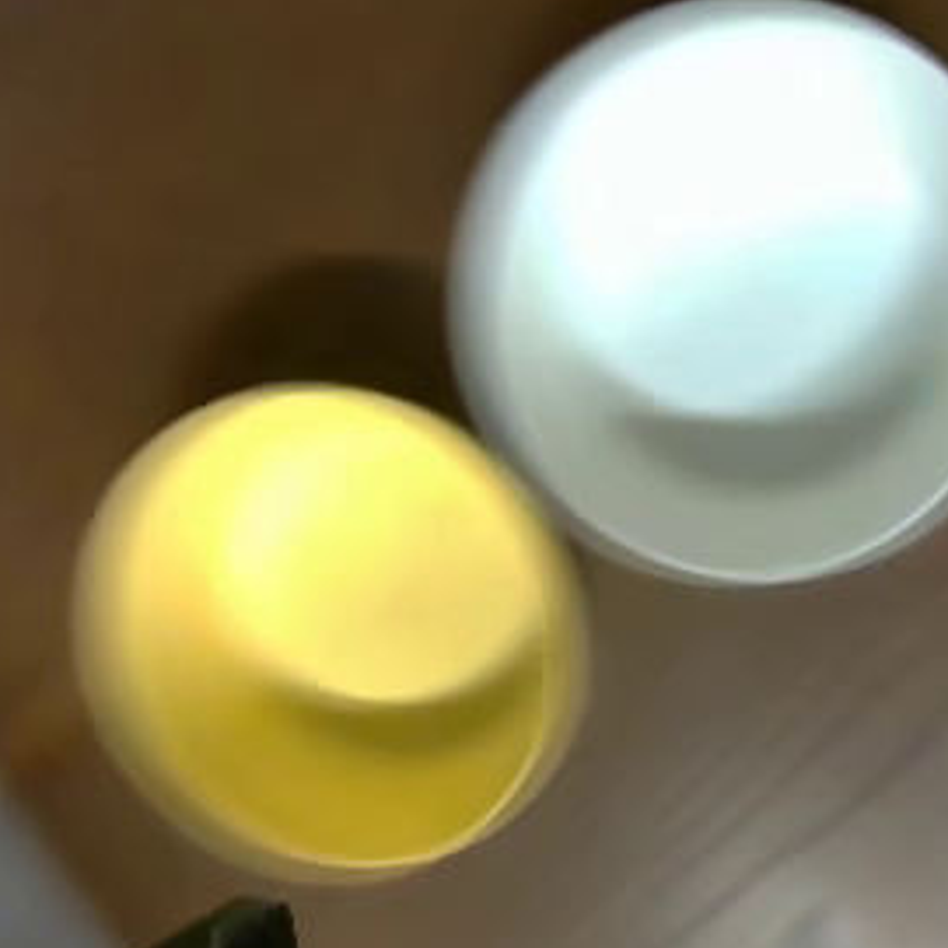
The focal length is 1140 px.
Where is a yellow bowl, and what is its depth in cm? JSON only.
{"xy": [334, 620], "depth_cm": 31.1}
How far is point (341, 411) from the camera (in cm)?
28.5
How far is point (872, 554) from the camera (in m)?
0.278
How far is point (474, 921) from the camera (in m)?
0.326
